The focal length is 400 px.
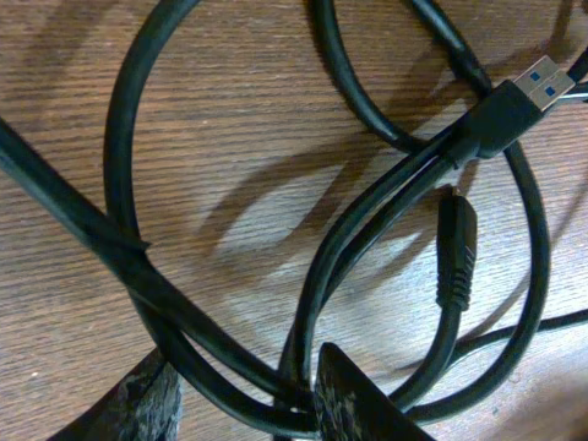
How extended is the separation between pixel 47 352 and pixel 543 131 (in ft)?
0.619

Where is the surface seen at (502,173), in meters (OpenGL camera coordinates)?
(0.080, 0.018, -0.161)

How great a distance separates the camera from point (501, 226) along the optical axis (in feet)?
0.562

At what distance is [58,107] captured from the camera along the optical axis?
8.6 centimetres

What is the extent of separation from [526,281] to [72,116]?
19.7cm

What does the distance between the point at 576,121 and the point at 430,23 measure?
0.091m

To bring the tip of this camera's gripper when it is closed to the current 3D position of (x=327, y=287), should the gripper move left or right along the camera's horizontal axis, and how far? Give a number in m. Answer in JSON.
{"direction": "right", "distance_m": 0.020}

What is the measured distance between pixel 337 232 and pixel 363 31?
5.8 cm

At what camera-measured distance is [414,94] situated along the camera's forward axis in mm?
129

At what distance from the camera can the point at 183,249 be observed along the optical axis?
0.111m

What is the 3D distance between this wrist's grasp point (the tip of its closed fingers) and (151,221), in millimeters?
45

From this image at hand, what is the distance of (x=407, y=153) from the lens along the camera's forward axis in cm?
13.5

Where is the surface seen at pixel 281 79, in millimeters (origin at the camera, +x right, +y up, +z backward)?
(-4, 38, -108)

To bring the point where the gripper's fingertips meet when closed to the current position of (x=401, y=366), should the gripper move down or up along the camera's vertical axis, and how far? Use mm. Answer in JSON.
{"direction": "down", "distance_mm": 28}

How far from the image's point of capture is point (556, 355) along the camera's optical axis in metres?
0.232

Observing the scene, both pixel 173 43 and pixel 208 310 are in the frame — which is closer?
pixel 173 43

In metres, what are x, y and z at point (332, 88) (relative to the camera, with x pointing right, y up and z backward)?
(0.011, 0.038, -0.116)

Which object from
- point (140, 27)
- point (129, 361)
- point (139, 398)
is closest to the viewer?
point (139, 398)

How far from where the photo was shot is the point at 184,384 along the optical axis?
0.415 feet

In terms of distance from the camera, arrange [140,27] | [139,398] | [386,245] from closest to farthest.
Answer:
[139,398] → [140,27] → [386,245]

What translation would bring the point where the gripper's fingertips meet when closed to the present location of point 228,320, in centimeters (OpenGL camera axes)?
(-1.1, 0.2, -3.1)

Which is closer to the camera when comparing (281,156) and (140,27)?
(140,27)

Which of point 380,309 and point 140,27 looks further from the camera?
point 380,309

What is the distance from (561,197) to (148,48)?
180 mm

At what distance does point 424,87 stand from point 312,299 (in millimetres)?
76

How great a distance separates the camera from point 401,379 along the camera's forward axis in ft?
0.575

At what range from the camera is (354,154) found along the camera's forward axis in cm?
12.7
